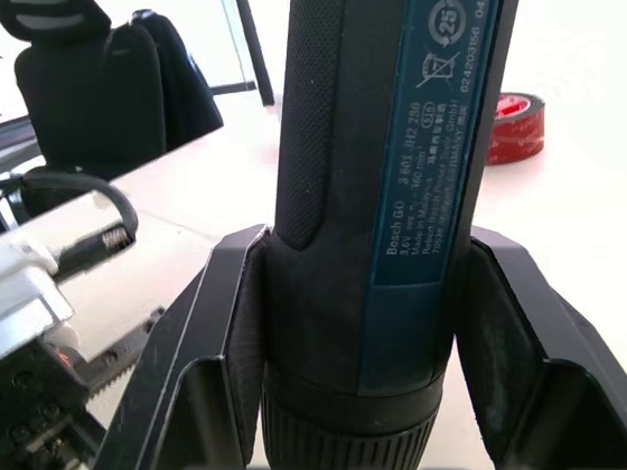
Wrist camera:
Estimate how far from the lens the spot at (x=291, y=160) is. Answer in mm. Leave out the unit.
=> 71
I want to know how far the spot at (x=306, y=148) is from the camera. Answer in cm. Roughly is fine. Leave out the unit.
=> 7
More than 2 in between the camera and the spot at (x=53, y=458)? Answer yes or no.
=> Yes.
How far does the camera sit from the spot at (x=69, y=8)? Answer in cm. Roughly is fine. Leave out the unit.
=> 94
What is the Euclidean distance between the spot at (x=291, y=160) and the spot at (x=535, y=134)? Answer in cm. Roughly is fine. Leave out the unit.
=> 47
